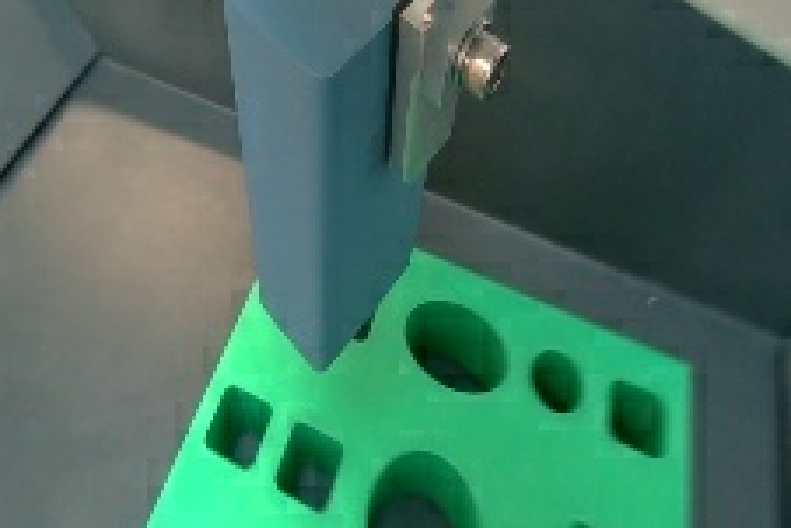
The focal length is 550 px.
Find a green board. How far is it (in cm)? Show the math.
Location: (547, 452)
Edges: (180, 452), (691, 452)
Span in the image = 691 - 180 = 511 px
Physical span: about 24.6 cm
Depth = focal length * physical span / span in the image = 550 * 24.6 / 511 = 26.5 cm
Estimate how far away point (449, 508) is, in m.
0.28
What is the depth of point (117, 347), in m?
0.34
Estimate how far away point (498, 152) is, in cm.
36.4
